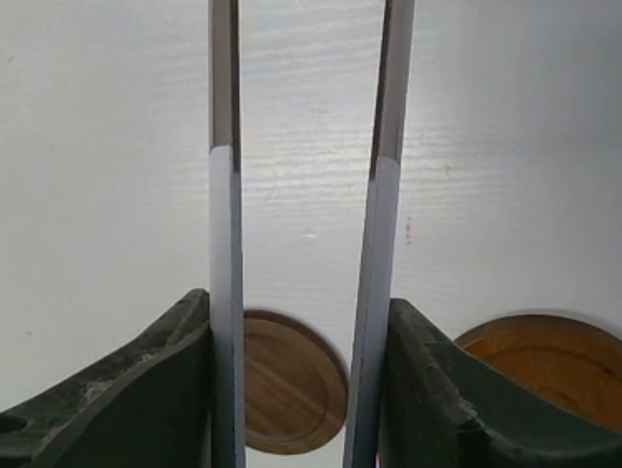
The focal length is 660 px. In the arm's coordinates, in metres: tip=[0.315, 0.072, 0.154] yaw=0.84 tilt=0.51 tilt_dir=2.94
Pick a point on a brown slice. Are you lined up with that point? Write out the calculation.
Brown slice: pixel (296, 377)
Spot straight below the gripper: (395, 127)
Offset right in the picture: about -0.042 m
Offset up in the picture: about -0.134 m
Picture right, in the arm's axes = (cos(yaw), sin(yaw)) = (cos(0.84), sin(0.84)) = (0.667, 0.745)
Picture up, in the arm's axes = (-sin(yaw), cos(yaw)) = (-0.745, 0.667)
Move = offset right * picture right + offset up * picture up = -0.042 * (0.667, 0.745) + (-0.134) * (-0.745, 0.667) = (0.072, -0.121) m
Target = tip + move = (0.315, 0.072) + (0.072, -0.121) = (0.387, -0.049) m
Length of the move = sqrt(0.072^2 + (-0.121)^2) = 0.141 m
Lined up (within 0.02 m)? 0.141 >= 0.02, so no
